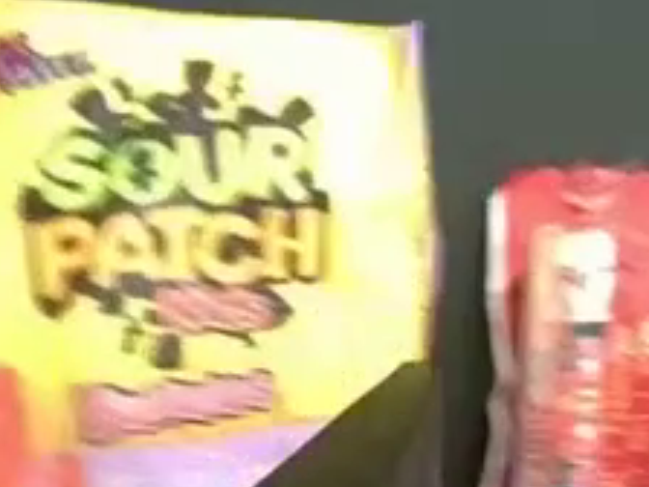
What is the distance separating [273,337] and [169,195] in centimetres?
2.4

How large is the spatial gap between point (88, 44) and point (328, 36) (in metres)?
0.033

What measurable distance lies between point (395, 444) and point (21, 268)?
0.064 m

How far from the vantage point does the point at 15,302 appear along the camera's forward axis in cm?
12.9

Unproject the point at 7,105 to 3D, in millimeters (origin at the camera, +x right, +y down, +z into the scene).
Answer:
(-40, -18, 131)

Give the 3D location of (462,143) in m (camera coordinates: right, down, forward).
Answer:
(0.022, -0.015, 0.145)

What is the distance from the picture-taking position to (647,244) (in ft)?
0.443

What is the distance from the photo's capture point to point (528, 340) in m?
0.133

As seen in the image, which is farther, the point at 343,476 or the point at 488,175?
the point at 488,175

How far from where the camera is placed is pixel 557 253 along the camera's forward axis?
0.133 m

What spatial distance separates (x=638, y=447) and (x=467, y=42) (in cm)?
6.7

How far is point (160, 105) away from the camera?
133 millimetres

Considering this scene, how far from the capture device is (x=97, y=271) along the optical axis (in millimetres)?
130

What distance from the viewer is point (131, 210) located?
0.431 ft

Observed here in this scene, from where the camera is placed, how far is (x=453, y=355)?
0.467 ft

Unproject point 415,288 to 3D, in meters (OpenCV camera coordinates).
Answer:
(0.014, 0.007, 0.139)

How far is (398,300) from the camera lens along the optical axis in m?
0.138

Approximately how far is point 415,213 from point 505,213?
0.013 meters
